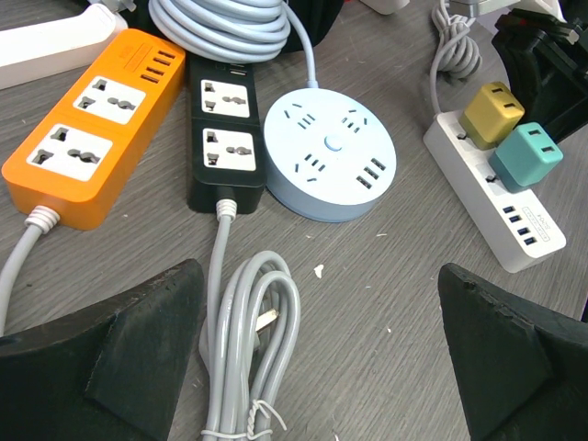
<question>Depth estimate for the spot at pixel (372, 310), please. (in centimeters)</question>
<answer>Somewhere near 27.1 centimeters.</answer>
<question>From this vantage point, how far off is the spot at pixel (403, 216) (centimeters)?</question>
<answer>It's 32.5 centimeters away.</answer>
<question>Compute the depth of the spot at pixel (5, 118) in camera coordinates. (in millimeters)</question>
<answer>About 274 millimeters from the camera.</answer>
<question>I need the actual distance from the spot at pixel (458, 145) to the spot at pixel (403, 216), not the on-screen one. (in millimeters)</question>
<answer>I'd say 91 millimeters.</answer>
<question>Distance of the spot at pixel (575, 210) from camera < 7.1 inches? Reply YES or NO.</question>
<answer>NO</answer>
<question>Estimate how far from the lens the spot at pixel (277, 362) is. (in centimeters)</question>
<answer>Depth: 20.4 centimeters.</answer>
